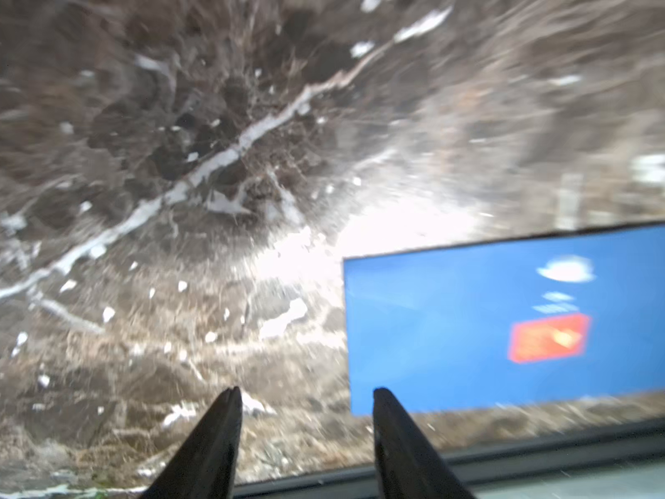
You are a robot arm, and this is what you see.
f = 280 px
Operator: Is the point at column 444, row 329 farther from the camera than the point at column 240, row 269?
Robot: yes
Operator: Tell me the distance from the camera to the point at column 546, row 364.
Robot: about 7.4 inches
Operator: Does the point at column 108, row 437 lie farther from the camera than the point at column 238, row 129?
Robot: yes
